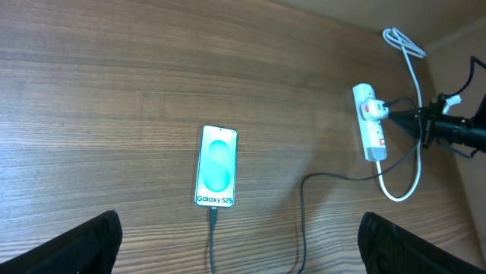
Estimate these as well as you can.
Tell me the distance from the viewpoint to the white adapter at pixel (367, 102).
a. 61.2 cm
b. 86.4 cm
a
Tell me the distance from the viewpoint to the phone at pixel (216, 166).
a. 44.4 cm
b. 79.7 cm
a
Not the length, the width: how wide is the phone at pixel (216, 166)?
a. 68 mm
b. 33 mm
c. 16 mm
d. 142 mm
a
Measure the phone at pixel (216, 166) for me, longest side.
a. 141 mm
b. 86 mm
a
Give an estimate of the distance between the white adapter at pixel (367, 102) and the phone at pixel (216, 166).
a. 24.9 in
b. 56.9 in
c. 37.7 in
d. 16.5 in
d
